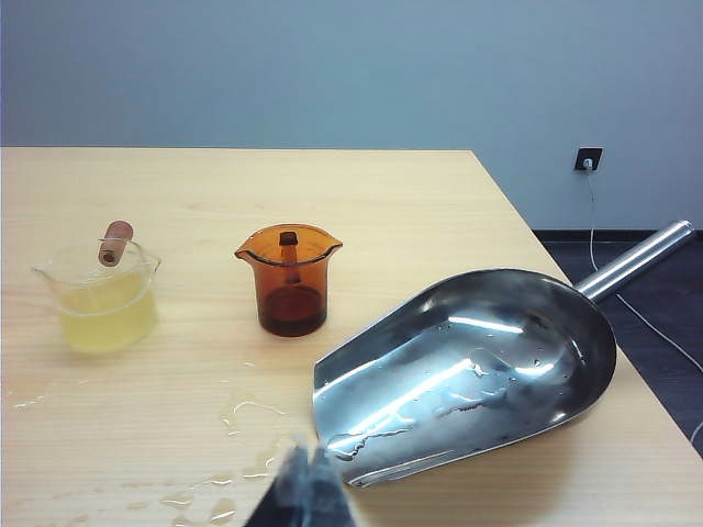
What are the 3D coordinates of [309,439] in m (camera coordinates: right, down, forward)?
(-0.027, 0.098, 0.277)

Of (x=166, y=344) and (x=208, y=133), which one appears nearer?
(x=166, y=344)

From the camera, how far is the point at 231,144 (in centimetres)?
170.9

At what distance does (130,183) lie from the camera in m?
0.581

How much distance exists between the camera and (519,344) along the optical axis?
0.311m

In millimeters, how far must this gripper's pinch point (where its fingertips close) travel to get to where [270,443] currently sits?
193

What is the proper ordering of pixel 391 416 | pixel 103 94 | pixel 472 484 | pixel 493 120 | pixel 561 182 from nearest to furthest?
pixel 472 484, pixel 391 416, pixel 103 94, pixel 493 120, pixel 561 182

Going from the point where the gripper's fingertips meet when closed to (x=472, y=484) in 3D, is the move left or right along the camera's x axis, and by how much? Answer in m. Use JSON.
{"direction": "right", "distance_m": 0.068}

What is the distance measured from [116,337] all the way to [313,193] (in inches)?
11.54

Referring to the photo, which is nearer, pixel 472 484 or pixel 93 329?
pixel 472 484

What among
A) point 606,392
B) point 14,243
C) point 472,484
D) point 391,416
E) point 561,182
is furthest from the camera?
point 561,182

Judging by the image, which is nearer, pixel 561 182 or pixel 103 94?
pixel 103 94

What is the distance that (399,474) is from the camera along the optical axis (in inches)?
10.12

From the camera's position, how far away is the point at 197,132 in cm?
167.8

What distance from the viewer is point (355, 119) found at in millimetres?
1722

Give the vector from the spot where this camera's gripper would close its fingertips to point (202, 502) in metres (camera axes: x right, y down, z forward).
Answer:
(-0.066, 0.079, 0.147)

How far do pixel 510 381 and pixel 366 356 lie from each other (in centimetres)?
8.7

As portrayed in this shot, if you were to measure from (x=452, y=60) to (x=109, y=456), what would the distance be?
1.666 m

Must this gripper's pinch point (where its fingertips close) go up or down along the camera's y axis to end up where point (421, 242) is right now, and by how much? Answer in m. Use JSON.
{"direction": "up", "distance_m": 0.056}

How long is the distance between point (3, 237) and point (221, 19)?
1.273 metres

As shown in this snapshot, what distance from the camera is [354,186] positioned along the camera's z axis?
0.594 meters

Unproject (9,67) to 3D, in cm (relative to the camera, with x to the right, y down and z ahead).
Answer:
(-106.6, -59.5, 152.3)

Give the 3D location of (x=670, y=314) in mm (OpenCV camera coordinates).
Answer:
(1070, 180, 1717)

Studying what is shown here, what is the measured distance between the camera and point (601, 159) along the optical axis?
6.344ft

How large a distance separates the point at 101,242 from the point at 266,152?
359mm

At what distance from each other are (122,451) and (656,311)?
187.0cm

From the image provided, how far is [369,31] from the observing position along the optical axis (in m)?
1.584
